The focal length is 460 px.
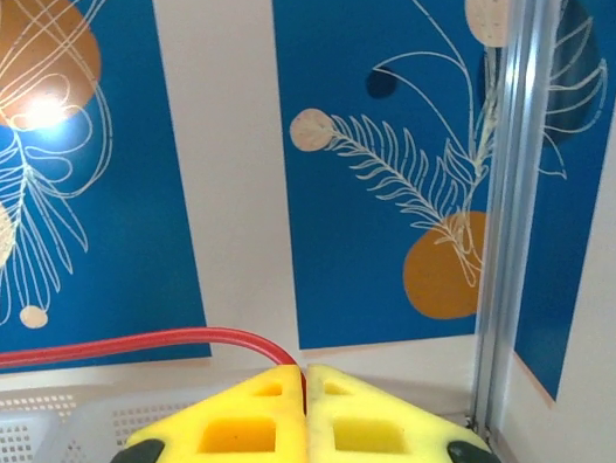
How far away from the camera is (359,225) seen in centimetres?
58.3

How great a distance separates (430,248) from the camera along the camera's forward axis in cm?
60.3

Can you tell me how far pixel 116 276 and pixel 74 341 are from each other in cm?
12.3

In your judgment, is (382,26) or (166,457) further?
(382,26)

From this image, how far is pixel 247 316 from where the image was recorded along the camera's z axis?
0.624 m

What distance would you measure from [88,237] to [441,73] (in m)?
0.466

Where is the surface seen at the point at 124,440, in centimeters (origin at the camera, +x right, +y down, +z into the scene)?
(-24.8, 28.2, 61.5)

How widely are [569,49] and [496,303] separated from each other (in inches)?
12.69

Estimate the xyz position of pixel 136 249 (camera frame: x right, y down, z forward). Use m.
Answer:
(-0.217, 0.023, 0.575)

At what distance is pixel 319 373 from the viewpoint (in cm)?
8.7

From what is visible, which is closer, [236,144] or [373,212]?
[236,144]

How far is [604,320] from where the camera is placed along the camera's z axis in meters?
0.441

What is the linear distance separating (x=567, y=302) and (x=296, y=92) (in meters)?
0.374

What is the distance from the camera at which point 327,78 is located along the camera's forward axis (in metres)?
0.512

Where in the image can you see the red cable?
[102,351]

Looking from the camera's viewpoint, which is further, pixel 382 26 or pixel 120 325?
pixel 120 325

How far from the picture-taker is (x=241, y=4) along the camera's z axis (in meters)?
0.477

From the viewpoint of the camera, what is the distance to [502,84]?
52.4 centimetres
